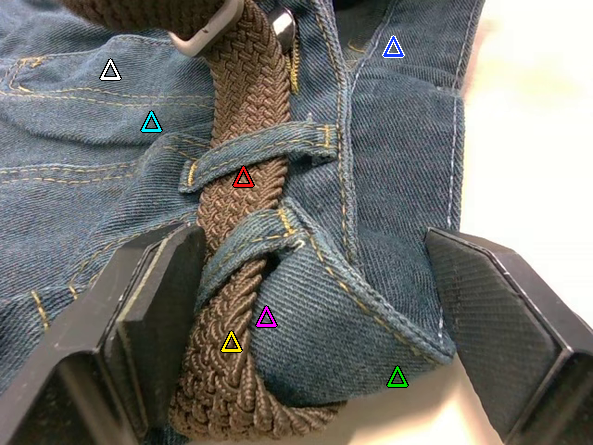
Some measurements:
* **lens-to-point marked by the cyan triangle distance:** 14.1 centimetres
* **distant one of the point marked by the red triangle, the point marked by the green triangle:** the point marked by the red triangle
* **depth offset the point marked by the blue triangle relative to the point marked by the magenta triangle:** 6.5 centimetres
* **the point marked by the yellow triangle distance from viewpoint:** 7.9 centimetres
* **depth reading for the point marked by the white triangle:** 16.0 centimetres
